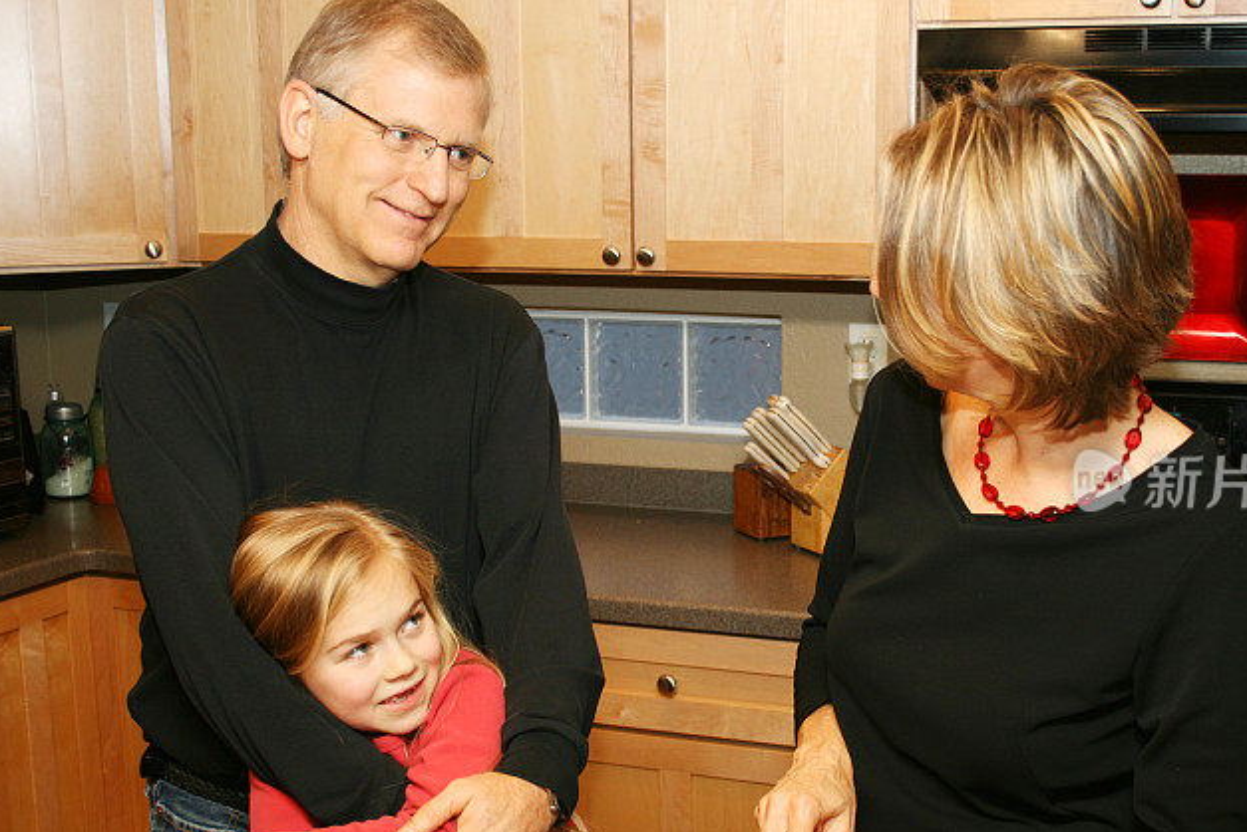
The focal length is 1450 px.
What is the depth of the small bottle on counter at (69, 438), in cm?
319.1
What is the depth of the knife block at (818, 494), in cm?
268.9
